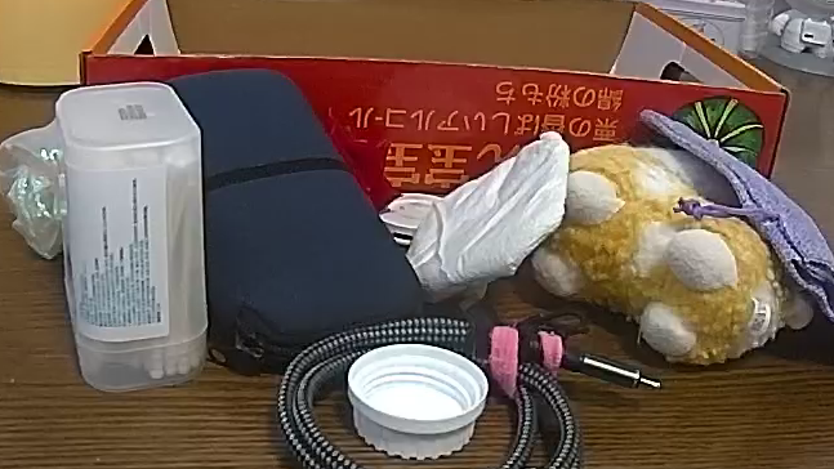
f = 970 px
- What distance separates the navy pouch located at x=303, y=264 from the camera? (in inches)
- Approximately 12.5 in.
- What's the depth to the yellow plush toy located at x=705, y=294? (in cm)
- Approximately 31.4 cm.
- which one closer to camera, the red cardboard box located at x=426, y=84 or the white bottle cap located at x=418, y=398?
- The white bottle cap.
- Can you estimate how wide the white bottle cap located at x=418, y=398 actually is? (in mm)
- Approximately 39 mm.
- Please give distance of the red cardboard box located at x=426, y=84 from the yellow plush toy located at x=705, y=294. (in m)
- Approximately 0.163 m.
